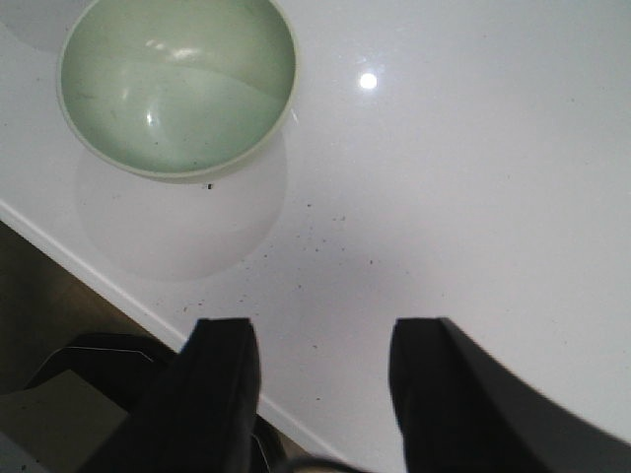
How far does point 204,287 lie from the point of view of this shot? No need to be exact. 30 cm
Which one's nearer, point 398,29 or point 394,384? point 394,384
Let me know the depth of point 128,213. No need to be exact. 31 cm
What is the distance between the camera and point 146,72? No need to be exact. 32 cm
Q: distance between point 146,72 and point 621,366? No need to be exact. 34 cm
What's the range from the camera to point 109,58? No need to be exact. 29 cm
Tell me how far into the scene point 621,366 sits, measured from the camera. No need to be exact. 29 cm
